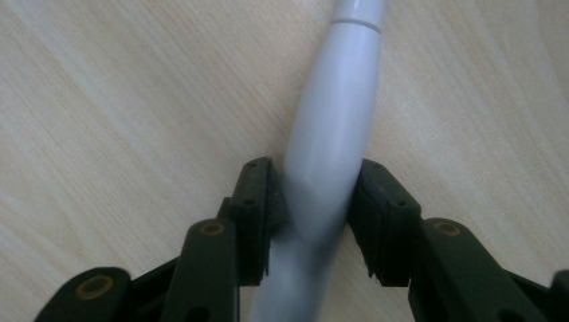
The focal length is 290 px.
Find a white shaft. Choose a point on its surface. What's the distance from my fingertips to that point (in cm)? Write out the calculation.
Where the fingertips would meet: at (307, 177), depth ≈ 11.2 cm
White shaft: at (330, 130), depth ≈ 8.0 cm
Forward = object depth − fingertip depth = 8.0 − 11.2 = -3.2 cm
Right of the fingertips ≈ 0.4 cm
Down from the fingertips ≈ -1.5 cm
Total distance = √(forward² + right² + down²) = √((-3.2)² + 0.4² + (-1.5)²) = 3.6 cm
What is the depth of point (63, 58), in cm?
11.0
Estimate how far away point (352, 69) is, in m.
0.079
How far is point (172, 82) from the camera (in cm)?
11.0
